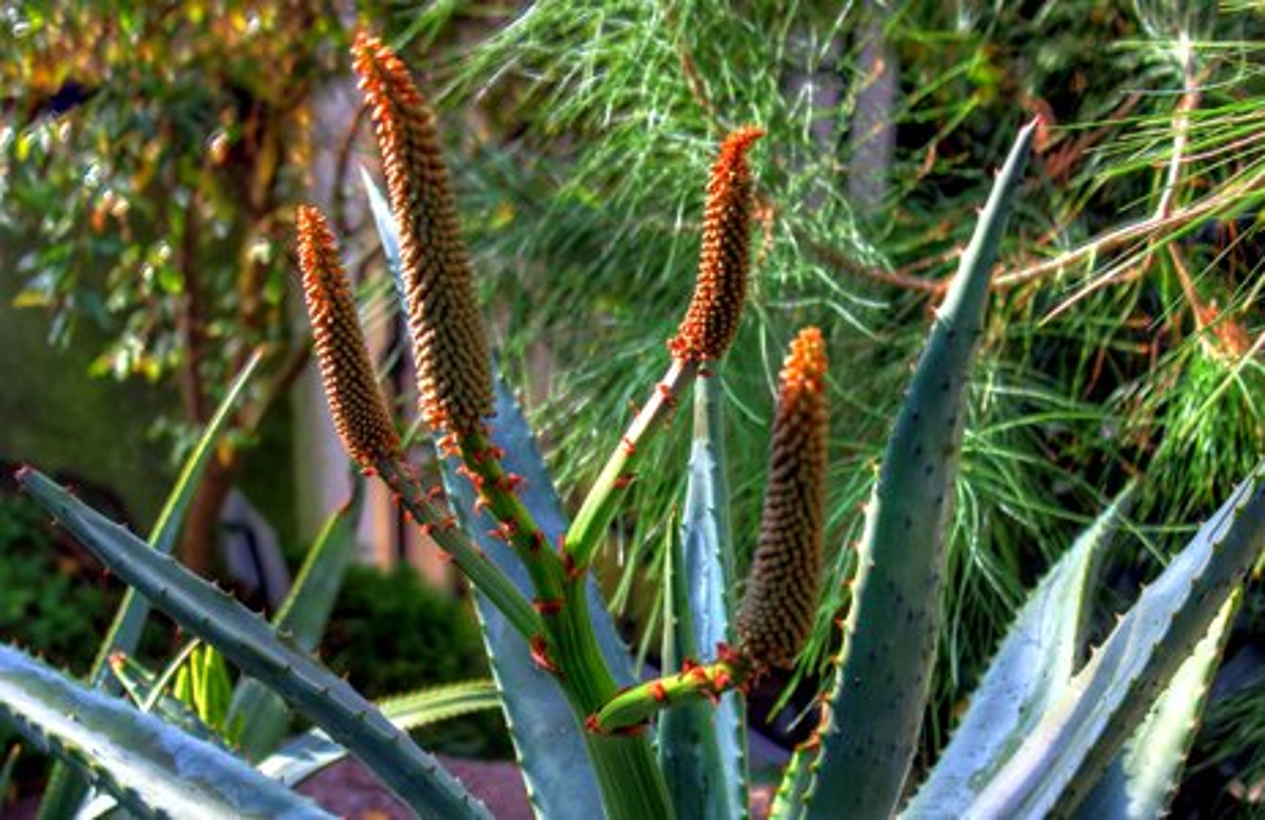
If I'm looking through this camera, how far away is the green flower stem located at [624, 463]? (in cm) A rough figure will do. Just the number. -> 165
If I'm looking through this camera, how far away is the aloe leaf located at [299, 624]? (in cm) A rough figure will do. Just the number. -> 244
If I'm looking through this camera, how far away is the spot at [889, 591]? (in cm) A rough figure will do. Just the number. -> 170
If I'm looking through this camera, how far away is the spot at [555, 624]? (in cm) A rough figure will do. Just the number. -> 170
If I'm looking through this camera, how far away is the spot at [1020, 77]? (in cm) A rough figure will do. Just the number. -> 255
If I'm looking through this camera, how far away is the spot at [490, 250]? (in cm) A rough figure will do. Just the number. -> 264
